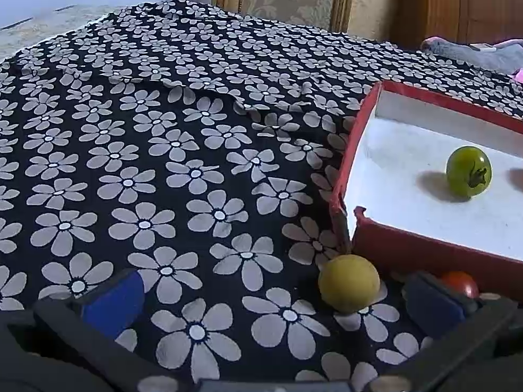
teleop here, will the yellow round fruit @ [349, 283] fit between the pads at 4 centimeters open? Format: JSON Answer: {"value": true}
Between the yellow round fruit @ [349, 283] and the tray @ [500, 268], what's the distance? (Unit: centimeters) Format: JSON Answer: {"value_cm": 7.8}
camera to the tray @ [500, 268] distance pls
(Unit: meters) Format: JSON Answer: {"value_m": 0.166}
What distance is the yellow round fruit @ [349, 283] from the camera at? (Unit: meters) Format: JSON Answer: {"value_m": 0.160}
